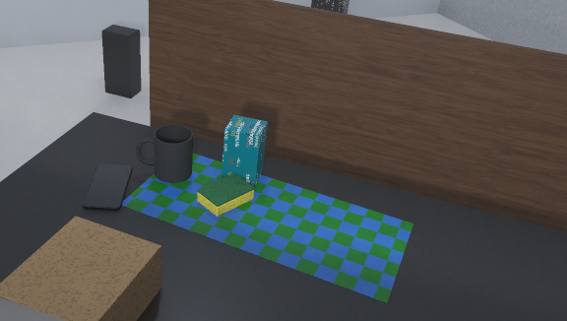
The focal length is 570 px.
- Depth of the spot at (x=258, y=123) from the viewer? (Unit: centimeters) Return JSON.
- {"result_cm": 115.9}
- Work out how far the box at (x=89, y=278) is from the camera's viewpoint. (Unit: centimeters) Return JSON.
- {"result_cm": 79.5}
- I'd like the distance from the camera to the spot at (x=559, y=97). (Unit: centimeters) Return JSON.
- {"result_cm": 136.1}
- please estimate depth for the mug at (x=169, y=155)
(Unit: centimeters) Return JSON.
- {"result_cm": 112.6}
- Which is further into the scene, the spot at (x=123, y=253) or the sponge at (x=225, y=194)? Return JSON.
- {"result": "sponge at (x=225, y=194)"}
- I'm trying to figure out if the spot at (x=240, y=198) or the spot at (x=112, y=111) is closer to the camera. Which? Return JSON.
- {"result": "spot at (x=240, y=198)"}
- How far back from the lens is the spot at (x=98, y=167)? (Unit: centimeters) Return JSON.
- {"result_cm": 116.5}
